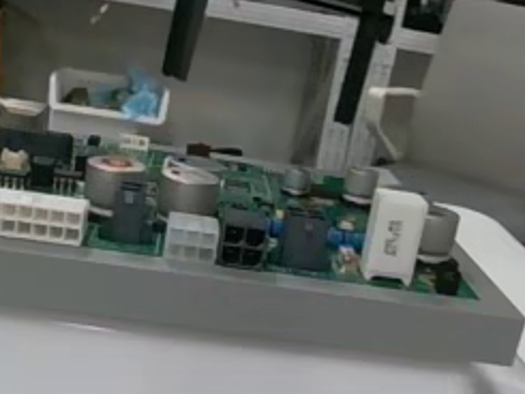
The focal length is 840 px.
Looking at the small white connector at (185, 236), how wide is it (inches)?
0.6 inches
